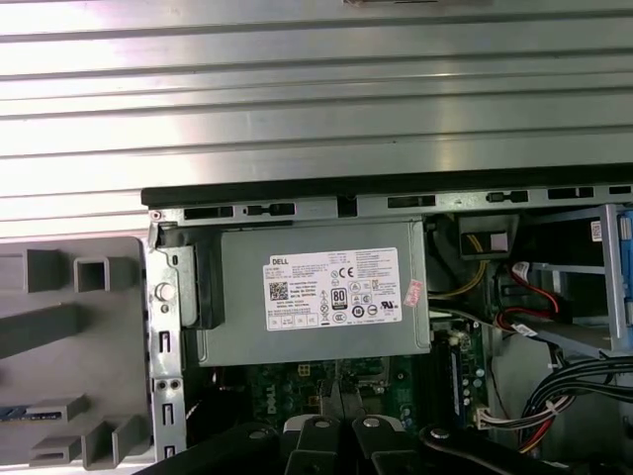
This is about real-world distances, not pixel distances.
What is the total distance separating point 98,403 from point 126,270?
13.0 cm

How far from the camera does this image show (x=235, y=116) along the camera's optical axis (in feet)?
1.268

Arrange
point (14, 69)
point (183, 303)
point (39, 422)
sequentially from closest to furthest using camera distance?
1. point (183, 303)
2. point (39, 422)
3. point (14, 69)

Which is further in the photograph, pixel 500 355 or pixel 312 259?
pixel 500 355

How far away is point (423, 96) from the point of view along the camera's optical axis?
1.284ft

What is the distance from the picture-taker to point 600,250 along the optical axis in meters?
0.236

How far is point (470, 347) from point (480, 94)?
250mm

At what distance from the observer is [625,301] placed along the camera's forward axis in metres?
0.223

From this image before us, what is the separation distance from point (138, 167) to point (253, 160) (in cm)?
11.3

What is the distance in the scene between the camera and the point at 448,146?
1.281 feet

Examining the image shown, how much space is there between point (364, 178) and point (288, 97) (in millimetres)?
211

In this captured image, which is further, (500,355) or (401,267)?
(500,355)

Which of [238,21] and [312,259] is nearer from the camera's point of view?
[312,259]

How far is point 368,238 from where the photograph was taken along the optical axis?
0.226m

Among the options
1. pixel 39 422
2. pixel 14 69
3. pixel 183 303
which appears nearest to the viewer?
pixel 183 303

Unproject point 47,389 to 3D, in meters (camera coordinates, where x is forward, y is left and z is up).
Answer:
(0.368, 0.254, -0.139)

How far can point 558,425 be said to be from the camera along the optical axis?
375 millimetres

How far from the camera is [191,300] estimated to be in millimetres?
211

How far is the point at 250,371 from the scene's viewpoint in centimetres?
36.1

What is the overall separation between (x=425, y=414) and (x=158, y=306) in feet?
0.885

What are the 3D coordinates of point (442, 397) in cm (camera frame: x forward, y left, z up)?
(35.6, -11.7, -14.1)

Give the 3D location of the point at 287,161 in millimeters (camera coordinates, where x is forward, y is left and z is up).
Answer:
(386, 27, 80)

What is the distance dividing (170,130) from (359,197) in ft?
0.827
